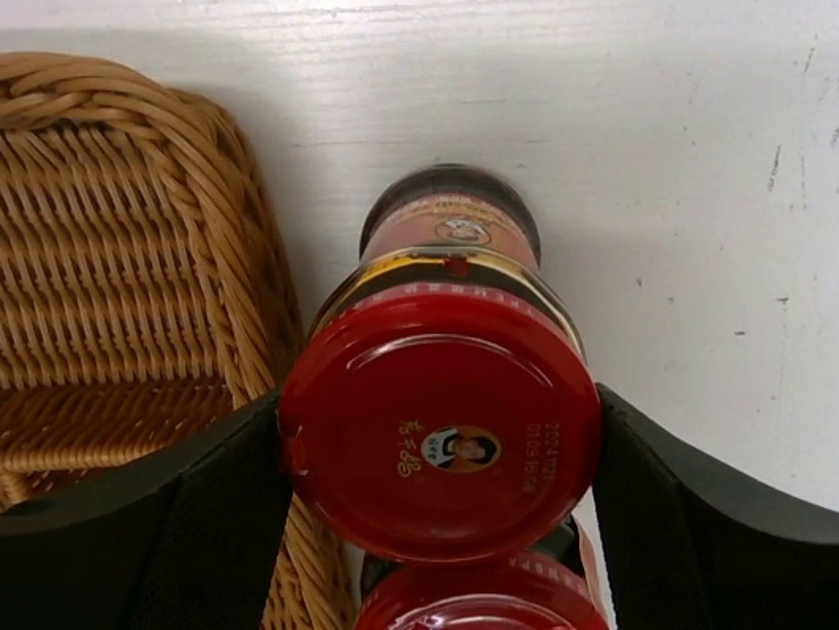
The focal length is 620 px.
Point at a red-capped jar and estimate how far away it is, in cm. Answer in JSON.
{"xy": [440, 404], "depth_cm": 11.9}
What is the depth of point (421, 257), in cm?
13.7
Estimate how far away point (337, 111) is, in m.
0.223
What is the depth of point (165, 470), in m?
0.091
